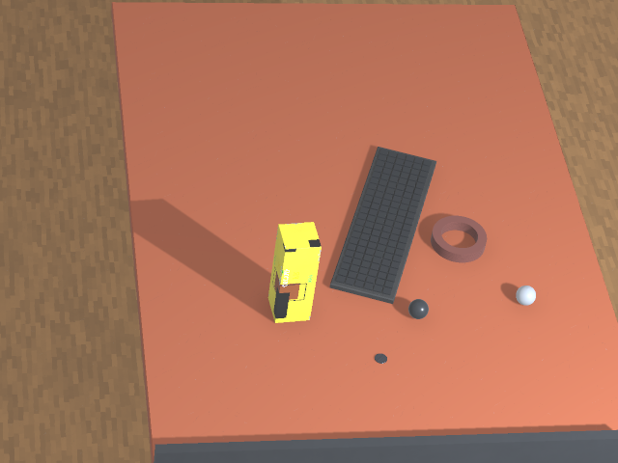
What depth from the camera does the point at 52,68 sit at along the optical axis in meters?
5.268

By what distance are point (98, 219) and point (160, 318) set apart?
1.186m

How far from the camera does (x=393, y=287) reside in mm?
3839

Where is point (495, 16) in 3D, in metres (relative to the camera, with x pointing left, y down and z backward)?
(-0.437, -0.502, -4.526)

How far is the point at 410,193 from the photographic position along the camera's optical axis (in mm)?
4036

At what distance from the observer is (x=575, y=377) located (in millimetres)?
3739

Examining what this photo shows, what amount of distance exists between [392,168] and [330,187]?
144mm

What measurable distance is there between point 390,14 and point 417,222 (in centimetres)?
70.0

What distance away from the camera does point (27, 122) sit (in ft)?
16.747

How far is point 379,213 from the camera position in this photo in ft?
13.066

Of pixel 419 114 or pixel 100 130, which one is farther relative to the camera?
pixel 100 130

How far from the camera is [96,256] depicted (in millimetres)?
4782

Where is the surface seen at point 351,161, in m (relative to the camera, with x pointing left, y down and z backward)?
(-0.091, -0.149, -4.112)

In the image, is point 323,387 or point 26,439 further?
point 26,439

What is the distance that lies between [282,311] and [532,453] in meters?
0.587

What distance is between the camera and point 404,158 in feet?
13.489
